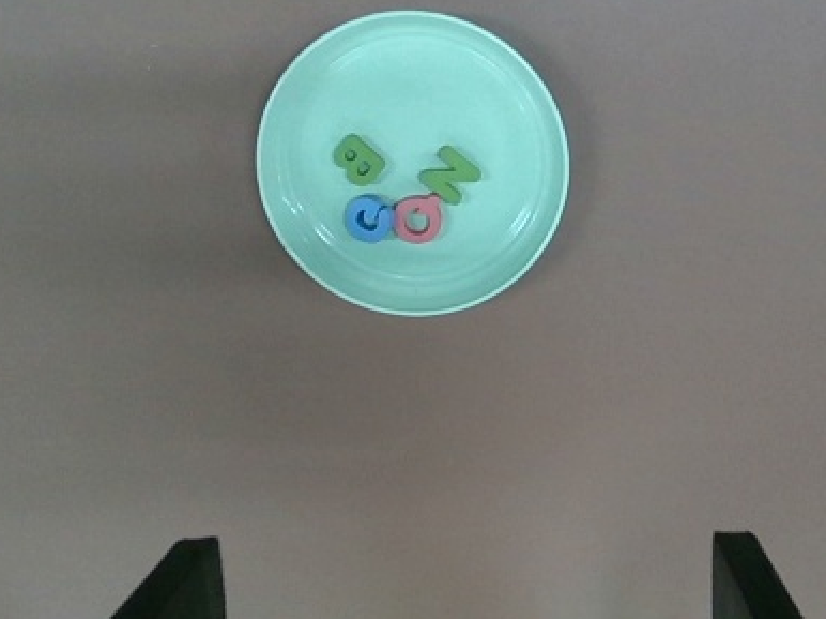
Q1. what sideways move puts the gripper in line with the green plate @ (416, 110)?
A. right: 0.054 meters B. left: 0.054 meters
A1. B

Q2. How far is the green plate @ (416, 110) beyond where the jaws currently end, along the gripper axis?
A. 0.242 meters B. 0.385 meters
A2. B

